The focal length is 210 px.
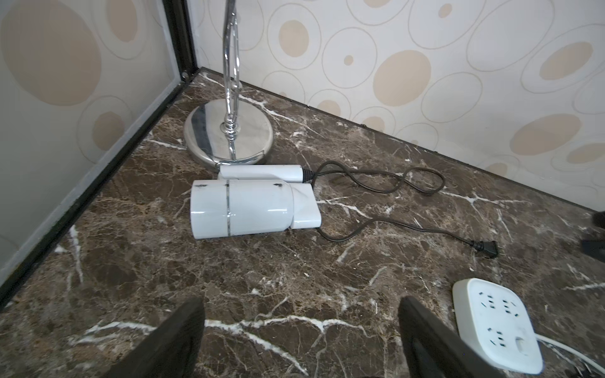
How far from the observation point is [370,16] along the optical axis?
1.175ft

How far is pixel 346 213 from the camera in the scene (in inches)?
13.77

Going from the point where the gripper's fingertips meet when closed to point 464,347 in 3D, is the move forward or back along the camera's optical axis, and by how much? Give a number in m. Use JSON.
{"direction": "back", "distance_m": 0.030}

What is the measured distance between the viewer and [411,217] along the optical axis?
379mm

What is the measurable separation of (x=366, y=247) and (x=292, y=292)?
132 millimetres

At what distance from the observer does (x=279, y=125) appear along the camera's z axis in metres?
0.413

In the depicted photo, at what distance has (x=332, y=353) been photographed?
248 millimetres

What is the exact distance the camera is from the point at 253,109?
1.269 ft

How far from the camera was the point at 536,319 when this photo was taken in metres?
0.337

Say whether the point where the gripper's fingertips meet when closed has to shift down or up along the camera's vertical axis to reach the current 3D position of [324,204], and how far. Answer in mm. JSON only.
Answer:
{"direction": "up", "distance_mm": 26}

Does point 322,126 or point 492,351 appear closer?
point 492,351

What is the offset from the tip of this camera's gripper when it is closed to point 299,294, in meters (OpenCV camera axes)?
(0.000, 0.076, 0.176)

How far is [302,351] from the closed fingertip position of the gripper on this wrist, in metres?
0.192

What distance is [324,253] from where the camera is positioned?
30.6cm

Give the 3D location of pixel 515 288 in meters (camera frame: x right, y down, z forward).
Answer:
(0.365, 0.158, 0.357)

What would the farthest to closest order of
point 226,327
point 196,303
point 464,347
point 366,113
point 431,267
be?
point 366,113 > point 431,267 > point 226,327 > point 196,303 > point 464,347

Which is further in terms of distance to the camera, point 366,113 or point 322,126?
point 366,113

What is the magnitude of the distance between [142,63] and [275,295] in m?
0.422

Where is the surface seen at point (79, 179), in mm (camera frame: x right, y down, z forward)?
(-325, -14, 311)

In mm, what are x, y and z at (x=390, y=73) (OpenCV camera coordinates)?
(179, -214, 418)

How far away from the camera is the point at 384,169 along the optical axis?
0.421 m

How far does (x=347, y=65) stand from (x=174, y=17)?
32.9 centimetres

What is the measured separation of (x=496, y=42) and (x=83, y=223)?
65.9 centimetres

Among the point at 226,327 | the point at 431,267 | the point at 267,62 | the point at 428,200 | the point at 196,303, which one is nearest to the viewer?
the point at 196,303

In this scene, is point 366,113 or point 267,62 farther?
point 366,113

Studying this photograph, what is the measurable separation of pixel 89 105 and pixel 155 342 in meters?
0.373

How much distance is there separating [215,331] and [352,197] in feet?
0.868
